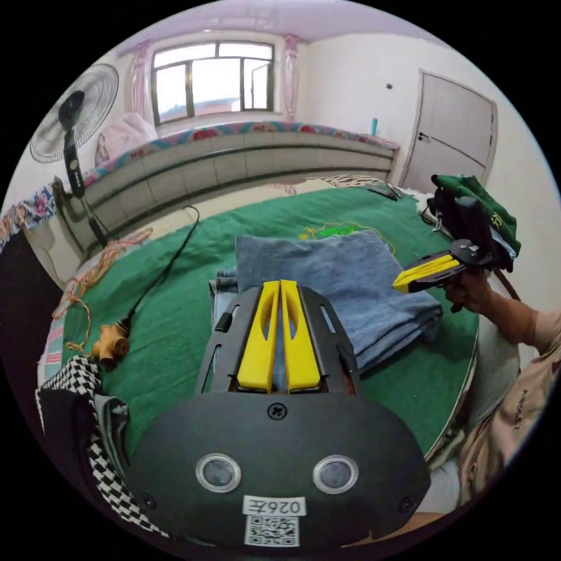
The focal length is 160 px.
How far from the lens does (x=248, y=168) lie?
1027 mm

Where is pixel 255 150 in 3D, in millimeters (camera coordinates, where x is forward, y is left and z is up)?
(943, 198, 968)

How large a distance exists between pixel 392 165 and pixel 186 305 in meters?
2.993

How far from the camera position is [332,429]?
0.040m

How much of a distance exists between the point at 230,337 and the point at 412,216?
89.7 cm

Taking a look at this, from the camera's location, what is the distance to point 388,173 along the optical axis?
185.9 centimetres

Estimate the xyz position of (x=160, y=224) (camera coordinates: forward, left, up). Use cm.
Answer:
(51.1, 47.7, 23.6)

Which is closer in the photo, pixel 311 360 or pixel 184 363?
pixel 311 360

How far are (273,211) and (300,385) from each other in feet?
1.706

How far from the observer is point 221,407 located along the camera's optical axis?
0.046 meters

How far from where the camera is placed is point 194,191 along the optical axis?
94.2 centimetres

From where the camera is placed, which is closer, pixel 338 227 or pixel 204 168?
pixel 338 227

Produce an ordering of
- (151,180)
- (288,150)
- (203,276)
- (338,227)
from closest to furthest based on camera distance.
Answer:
(203,276) < (338,227) < (151,180) < (288,150)

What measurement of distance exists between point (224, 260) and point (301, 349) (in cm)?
35.8

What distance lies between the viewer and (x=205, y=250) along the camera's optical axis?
391mm

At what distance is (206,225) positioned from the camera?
1.466 feet

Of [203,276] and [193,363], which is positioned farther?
[203,276]

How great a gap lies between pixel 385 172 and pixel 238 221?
2.603 m

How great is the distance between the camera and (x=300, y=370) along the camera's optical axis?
0.066m

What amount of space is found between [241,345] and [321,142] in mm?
1678

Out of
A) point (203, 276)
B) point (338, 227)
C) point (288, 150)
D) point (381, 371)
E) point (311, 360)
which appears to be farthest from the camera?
point (288, 150)

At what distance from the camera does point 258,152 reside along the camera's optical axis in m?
0.965

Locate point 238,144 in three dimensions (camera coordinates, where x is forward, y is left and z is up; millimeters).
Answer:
(855, 307, 957)
